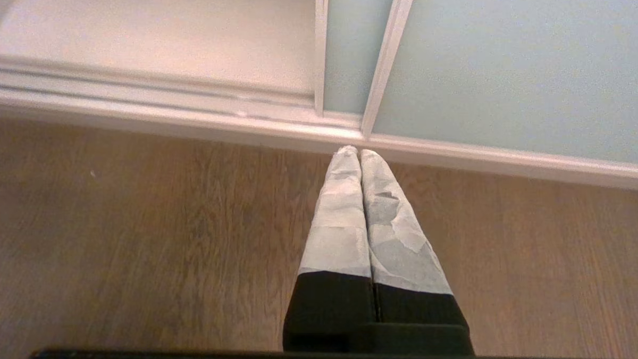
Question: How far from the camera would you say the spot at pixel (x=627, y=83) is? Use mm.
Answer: 516 millimetres

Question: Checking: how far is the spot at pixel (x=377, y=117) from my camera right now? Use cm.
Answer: 67.5 centimetres

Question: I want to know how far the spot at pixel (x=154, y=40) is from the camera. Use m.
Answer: 0.786 metres

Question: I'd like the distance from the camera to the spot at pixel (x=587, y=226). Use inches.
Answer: 30.8 inches

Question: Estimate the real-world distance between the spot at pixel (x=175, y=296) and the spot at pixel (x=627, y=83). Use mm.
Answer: 866 millimetres

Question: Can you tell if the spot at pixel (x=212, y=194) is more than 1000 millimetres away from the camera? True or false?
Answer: false

